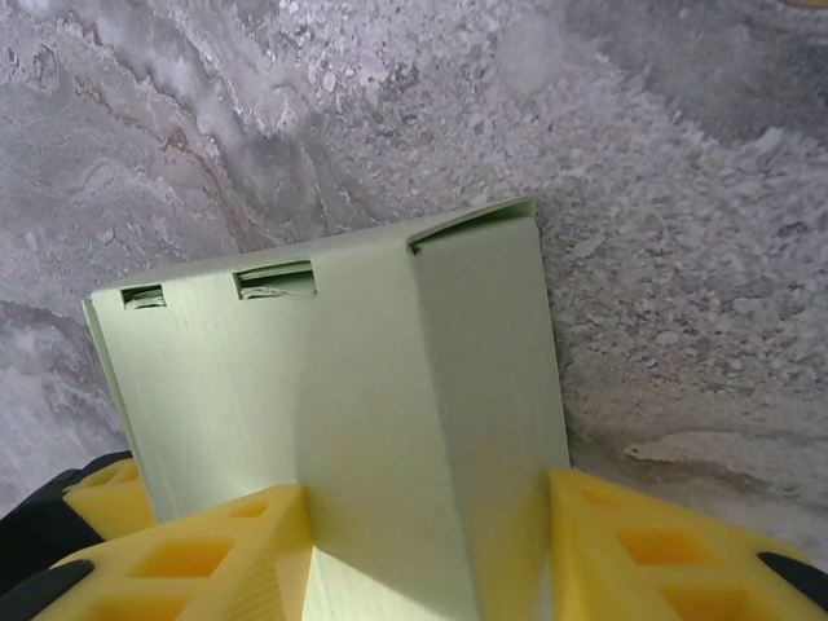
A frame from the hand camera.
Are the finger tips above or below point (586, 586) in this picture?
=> Above
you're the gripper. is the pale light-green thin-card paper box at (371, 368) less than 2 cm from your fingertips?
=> No
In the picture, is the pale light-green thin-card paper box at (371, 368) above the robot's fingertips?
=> Yes
